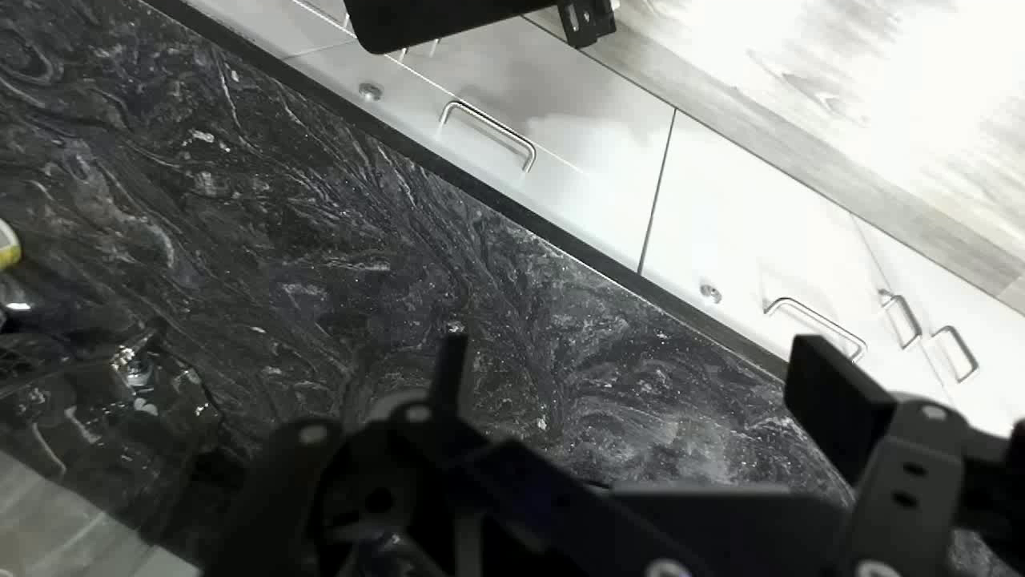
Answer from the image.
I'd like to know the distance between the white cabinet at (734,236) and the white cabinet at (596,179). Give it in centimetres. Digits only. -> 13.2
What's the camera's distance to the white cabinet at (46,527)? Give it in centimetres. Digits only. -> 74.2
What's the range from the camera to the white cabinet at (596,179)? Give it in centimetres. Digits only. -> 53.5
